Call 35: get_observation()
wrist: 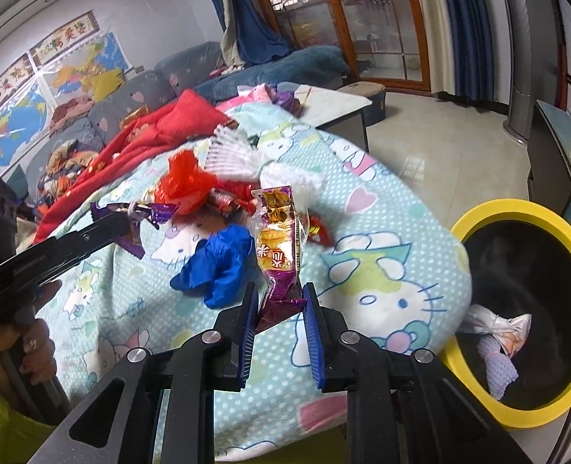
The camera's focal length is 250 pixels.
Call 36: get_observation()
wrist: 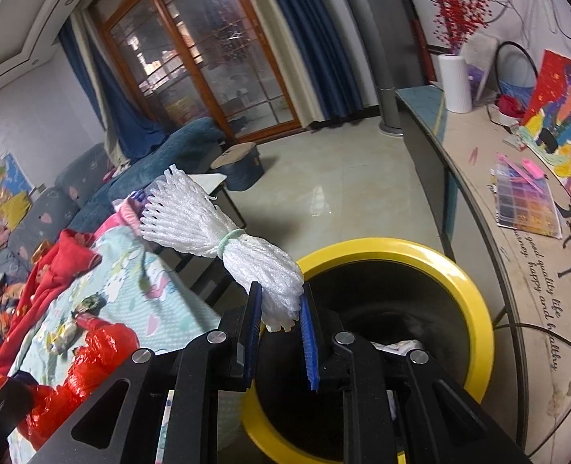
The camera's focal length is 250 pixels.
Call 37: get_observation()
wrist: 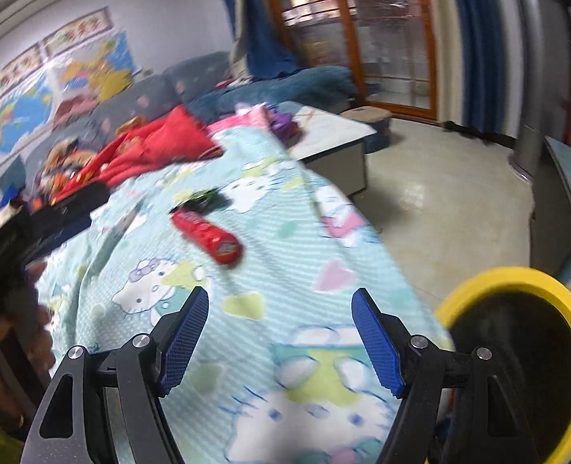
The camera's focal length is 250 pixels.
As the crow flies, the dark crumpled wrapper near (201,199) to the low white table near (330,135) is 23.2in.
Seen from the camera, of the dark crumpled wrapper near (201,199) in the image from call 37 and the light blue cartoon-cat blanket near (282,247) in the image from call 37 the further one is the dark crumpled wrapper.
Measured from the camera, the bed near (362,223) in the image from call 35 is 7.8in away.
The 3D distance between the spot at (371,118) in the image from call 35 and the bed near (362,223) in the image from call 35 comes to 58.1in.
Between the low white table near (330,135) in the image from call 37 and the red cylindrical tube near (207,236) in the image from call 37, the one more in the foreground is the red cylindrical tube.
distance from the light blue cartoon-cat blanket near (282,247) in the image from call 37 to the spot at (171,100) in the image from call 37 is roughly 107.8in
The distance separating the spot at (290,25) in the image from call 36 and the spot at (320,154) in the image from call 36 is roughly 38.8in.
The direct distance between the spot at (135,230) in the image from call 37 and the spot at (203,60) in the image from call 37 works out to 116.1in.
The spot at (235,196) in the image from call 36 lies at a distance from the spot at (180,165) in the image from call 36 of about 20.7in.
